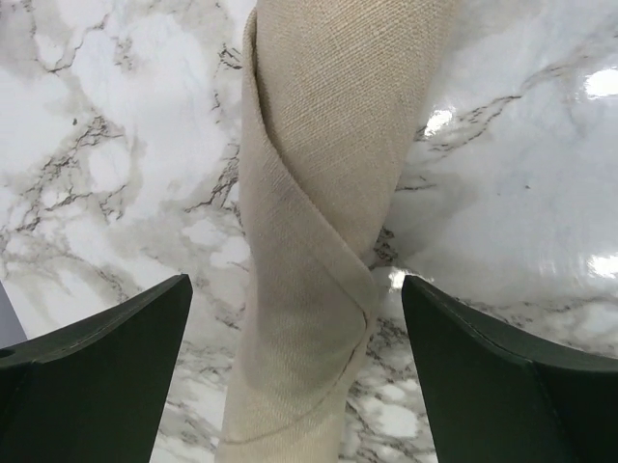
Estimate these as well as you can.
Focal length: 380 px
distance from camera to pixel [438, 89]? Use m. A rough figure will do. Approximately 0.14 m.
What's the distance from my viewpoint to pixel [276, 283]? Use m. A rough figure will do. About 0.13 m.
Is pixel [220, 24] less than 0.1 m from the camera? no
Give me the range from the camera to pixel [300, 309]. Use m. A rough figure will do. Looks like 0.13 m.
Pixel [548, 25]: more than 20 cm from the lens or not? no
